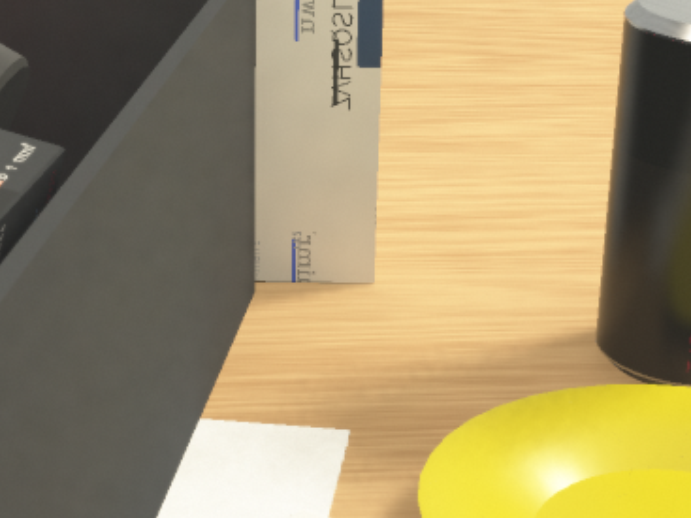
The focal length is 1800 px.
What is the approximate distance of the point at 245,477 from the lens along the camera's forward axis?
525mm

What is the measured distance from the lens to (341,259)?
657mm

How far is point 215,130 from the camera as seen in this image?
551 millimetres

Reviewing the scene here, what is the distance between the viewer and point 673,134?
0.55 metres

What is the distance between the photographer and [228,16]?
0.56 metres

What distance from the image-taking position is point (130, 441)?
1.521 ft

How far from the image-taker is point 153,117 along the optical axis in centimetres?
46.4

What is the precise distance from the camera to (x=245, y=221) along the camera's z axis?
2.028 ft
